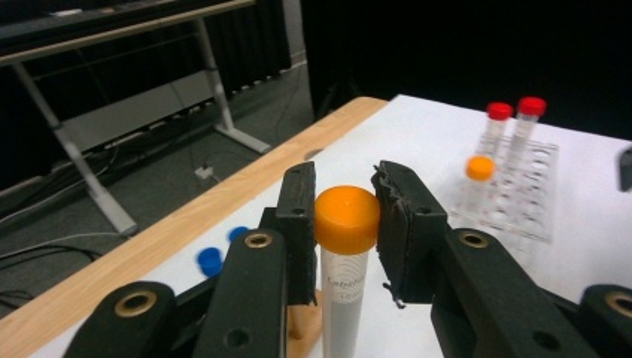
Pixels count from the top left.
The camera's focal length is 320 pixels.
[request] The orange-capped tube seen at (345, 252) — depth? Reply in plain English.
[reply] About 0.092 meters from the camera.
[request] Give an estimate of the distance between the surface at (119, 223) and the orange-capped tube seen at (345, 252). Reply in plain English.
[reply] It's about 1.512 meters.
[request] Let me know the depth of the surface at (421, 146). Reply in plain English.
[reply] I'd say 0.508 meters.
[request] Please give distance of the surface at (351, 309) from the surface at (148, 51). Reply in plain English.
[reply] Straight line: 2.014 meters.
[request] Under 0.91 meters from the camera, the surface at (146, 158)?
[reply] No
